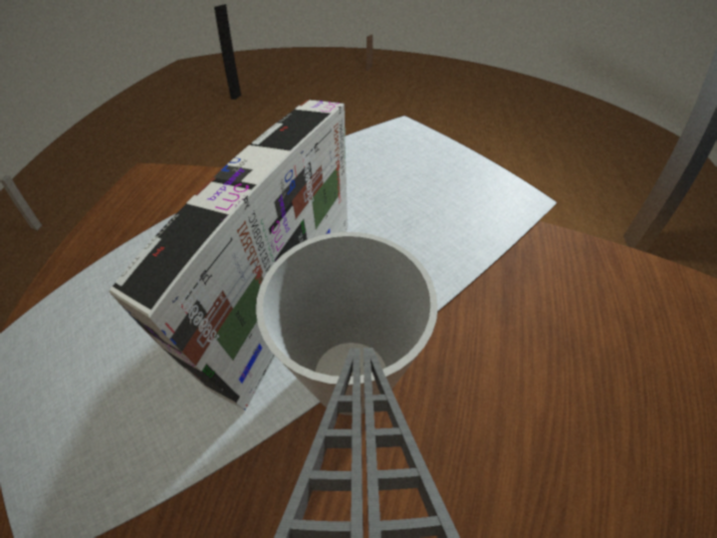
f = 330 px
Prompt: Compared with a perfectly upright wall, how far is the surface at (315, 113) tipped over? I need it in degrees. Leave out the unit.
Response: 90

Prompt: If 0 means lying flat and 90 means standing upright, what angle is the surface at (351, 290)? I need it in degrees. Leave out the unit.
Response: 83

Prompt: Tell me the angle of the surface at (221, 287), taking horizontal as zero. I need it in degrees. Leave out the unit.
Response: 90

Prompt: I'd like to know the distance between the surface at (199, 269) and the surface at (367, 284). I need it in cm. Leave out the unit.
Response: 9.2

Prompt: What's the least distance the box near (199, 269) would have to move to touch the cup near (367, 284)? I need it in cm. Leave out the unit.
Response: 1.7

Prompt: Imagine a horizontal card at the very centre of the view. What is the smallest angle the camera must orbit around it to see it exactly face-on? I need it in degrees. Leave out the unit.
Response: 39

